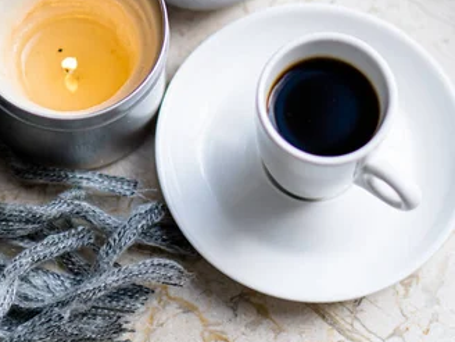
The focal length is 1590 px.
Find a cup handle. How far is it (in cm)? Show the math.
Pixel: (387, 185)
Edges: (358, 168), (419, 203)
Apparent size = √((419 − 358)² + (203 − 168)²) = 70 px
Physical size ≈ 3.0 cm
Depth = focal length × physical size ÷ apparent size = 1590 × 3.0 ÷ 70 = 68.1 cm
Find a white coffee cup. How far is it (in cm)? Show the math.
Pixel: (332, 167)
Edges: (298, 39), (391, 206)
Apparent size = √((391 − 298)² + (206 − 39)²) = 191 px
Physical size ≈ 8.4 cm
Depth = focal length × physical size ÷ apparent size = 1590 × 8.4 ÷ 191 = 69.9 cm
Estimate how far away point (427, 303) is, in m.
0.740
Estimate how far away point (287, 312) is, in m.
0.736
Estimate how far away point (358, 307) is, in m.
0.737
